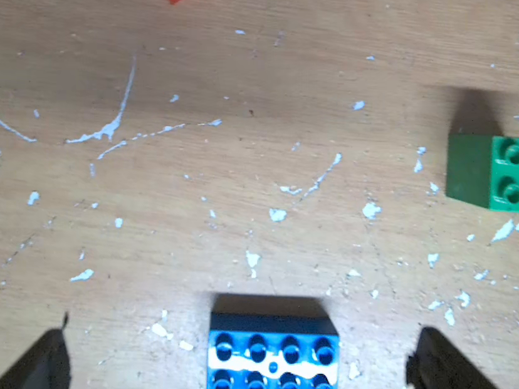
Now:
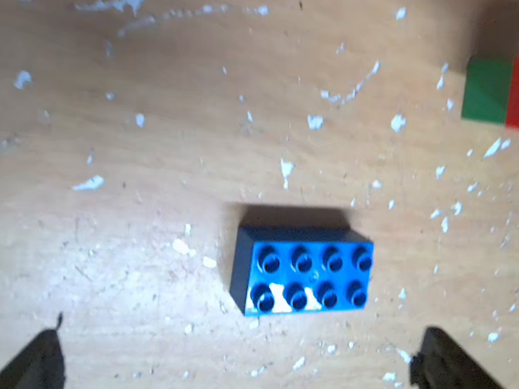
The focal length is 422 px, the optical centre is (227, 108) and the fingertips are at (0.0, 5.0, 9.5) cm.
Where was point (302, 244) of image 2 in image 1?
[258, 334]
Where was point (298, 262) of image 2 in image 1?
[252, 352]
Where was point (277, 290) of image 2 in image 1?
[236, 378]
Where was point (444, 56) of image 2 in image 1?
[418, 139]
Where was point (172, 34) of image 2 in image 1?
[140, 152]
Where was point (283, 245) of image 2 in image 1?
[239, 334]
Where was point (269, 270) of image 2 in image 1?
[221, 357]
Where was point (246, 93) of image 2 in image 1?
[207, 194]
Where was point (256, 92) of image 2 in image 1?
[217, 192]
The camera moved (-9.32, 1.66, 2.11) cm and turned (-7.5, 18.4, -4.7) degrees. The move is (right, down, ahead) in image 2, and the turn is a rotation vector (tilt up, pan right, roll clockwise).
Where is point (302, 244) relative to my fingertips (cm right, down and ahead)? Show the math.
In image 1: (258, 334)
Lens distortion: small
Corrected for the turn = (258, 334) rotated by (7.5, -18.4, 4.7) degrees = (106, 269)
Disparity in x = 106 − 302 = -196 px
Pixels from centre = 106 − 227 = -121 px
Depth = (focal length × move right − pixels from centre × move ahead) ÷ disparity = (422 × (-9.32) − (-121) × 2.11) ÷ (-196) = (-3933.04 − (-255.31)) ÷ (-196) = -3677.73 ÷ (-196) = 18.8 cm
Right of the camera ≈ 3.3 cm
Down from the camera ≈ 5.7 cm
From the fingertips = (right, down, depth) − fingertips = (3.3, 5.7, 18.8) − (0.0, 5.0, 9.5) = (3.3, 0.7, 9.3) cm
Between the fingers? no
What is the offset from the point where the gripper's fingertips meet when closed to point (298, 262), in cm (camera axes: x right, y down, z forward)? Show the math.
In image 1: (252, 352)
Lens distortion: small
Corrected for the turn = (252, 352) rotated by (7.5, -18.4, 4.7) degrees = (99, 286)
Disparity in x = 99 − 298 = -199 px
Pixels from centre = 99 − 227 = -128 px
Depth = (focal length × move right − pixels from centre × move ahead) ÷ disparity = (422 × (-9.32) − (-128) × 2.11) ÷ (-199) = (-3933.04 − (-270.08)) ÷ (-199) = -3662.96 ÷ (-199) = 18.4 cm
Right of the camera ≈ 3.1 cm
Down from the camera ≈ 6.3 cm
From the fingertips = (right, down, depth) − fingertips = (3.1, 6.3, 18.4) − (0.0, 5.0, 9.5) = (3.1, 1.3, 8.9) cm
Between the fingers? no
